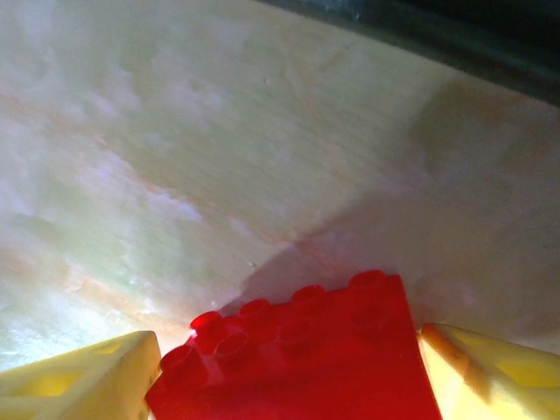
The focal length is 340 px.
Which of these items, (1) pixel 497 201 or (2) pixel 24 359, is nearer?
(1) pixel 497 201

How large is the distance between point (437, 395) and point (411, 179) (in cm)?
5.3

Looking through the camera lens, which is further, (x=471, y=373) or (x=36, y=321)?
(x=36, y=321)

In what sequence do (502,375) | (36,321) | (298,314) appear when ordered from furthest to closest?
(36,321) > (298,314) > (502,375)

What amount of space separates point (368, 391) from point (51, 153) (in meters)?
0.110

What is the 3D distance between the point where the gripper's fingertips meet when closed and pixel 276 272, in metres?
0.020

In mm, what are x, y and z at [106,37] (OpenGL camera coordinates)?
(-47, 46, -90)

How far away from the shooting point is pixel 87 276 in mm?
114

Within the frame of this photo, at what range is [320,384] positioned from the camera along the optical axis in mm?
70

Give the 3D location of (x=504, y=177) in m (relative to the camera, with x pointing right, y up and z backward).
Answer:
(0.052, 0.008, -0.079)

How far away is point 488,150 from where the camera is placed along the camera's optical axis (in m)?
0.078

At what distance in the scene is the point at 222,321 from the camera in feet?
0.322

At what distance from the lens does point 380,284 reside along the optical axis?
0.086m

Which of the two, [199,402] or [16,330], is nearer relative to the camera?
[199,402]

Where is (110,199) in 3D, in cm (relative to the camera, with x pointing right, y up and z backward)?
(-5.3, 0.3, -10.4)

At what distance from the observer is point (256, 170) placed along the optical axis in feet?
0.300

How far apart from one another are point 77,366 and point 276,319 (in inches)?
1.82

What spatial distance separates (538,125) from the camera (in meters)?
0.075

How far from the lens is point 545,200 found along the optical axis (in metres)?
0.079

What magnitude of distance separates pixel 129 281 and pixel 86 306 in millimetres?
22

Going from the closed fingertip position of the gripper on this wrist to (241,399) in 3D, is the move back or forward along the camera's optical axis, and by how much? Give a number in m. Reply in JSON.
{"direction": "back", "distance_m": 0.020}

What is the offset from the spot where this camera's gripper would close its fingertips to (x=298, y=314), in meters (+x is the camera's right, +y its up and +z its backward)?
(0.002, 0.010, 0.005)

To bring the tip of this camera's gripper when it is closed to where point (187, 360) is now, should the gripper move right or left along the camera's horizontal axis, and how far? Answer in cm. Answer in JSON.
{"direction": "left", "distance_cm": 2.5}

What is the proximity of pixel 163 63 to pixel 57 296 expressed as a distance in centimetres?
9.0

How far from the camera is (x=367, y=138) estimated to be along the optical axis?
83 mm

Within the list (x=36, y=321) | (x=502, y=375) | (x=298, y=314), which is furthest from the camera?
(x=36, y=321)

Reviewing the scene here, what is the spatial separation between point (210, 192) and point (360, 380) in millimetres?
60
